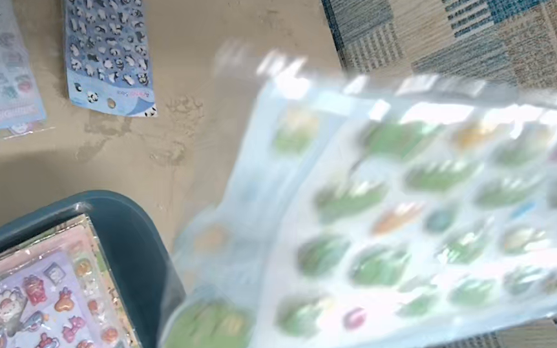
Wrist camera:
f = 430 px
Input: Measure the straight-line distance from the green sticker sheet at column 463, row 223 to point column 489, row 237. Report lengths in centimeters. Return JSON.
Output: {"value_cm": 1.8}
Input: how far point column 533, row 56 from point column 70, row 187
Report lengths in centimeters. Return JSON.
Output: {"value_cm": 65.8}
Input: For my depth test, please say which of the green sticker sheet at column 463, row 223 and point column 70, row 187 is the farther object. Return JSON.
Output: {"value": "point column 70, row 187"}
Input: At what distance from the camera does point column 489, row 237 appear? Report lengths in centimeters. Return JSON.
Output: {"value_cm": 15.0}
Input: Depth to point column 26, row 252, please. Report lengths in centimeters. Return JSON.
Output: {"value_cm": 28.8}
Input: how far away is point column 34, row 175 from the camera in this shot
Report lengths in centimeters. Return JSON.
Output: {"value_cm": 33.3}
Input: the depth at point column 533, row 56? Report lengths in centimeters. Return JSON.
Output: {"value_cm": 66.2}
